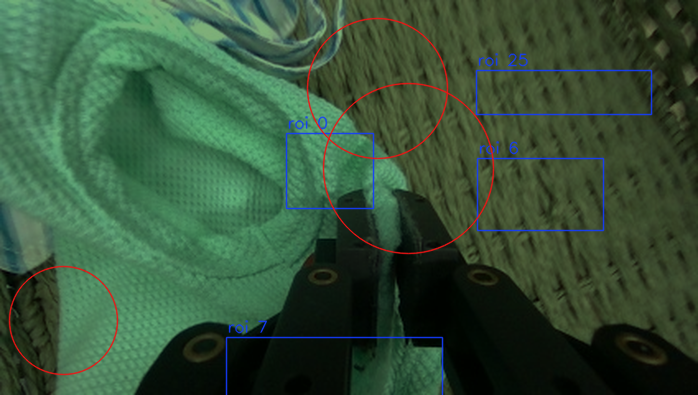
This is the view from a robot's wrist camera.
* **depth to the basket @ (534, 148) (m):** 0.144
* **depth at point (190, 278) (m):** 0.102
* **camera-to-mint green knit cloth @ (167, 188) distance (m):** 0.110
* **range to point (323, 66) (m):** 0.143
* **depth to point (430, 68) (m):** 0.145
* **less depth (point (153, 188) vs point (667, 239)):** point (153, 188)
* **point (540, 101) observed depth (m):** 0.146
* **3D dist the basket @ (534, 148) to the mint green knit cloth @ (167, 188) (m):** 0.137
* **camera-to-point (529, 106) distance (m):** 0.146
